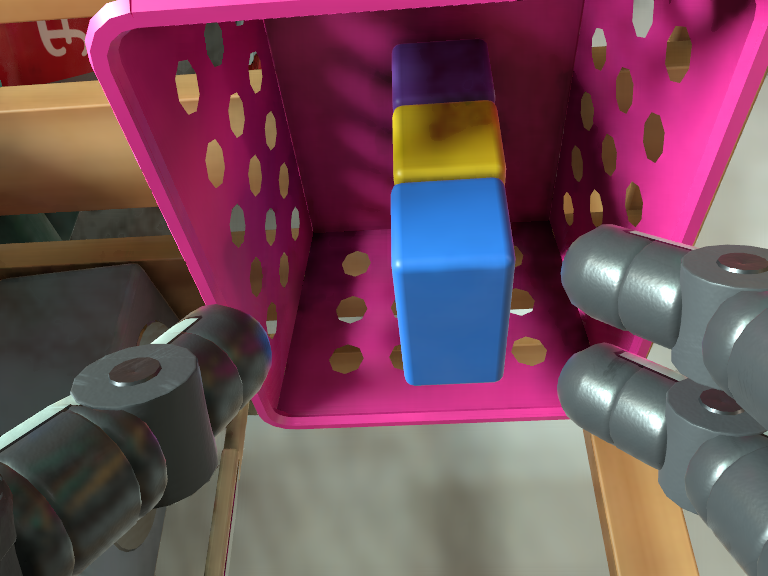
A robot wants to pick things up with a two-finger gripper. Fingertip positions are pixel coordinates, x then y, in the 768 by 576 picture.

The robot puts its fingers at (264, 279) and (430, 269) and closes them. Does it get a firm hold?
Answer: No

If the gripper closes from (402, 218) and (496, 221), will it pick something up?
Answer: No

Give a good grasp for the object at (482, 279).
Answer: [[360, 249], [540, 240]]

